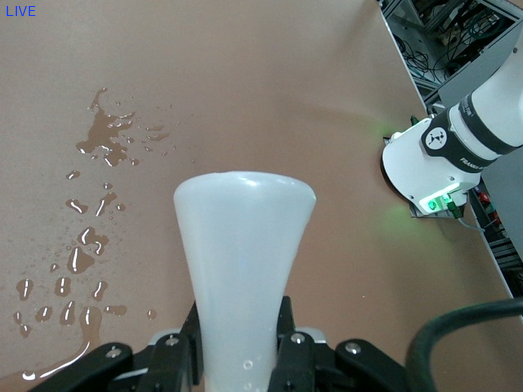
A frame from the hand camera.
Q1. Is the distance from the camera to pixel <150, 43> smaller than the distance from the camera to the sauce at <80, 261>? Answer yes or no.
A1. no

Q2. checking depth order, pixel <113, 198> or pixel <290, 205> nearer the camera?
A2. pixel <290, 205>

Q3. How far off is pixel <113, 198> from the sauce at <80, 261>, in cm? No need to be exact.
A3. 8 centimeters

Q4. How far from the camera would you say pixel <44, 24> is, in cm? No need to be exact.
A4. 45 centimeters

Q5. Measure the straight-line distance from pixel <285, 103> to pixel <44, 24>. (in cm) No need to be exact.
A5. 39 centimeters

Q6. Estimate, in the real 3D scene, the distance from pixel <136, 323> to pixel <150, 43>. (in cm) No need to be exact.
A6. 43 centimeters

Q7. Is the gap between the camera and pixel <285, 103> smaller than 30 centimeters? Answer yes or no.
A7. no

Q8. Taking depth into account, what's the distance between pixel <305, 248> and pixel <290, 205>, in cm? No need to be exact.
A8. 35 centimeters

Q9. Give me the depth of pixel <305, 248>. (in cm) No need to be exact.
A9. 47 centimeters

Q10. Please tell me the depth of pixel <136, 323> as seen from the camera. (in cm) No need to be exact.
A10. 34 centimeters

